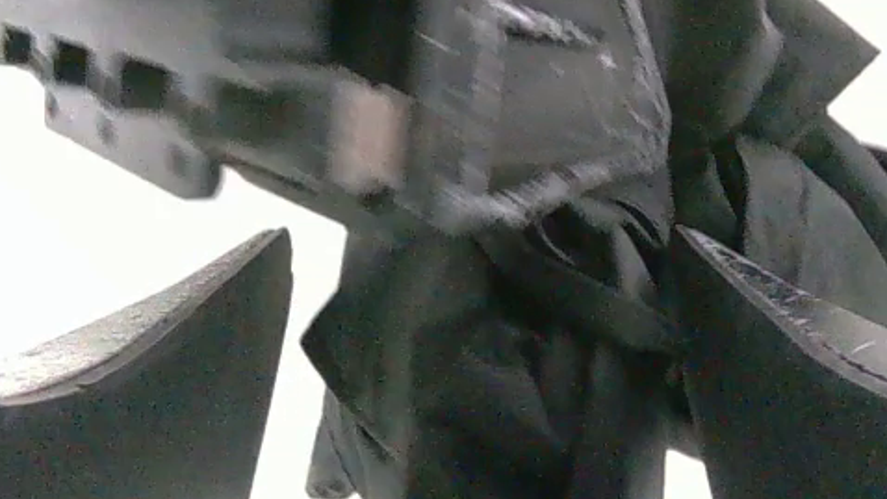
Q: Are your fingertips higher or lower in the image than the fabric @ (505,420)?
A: Higher
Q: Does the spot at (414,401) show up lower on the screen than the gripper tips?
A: Yes
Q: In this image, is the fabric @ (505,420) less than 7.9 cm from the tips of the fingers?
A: Yes
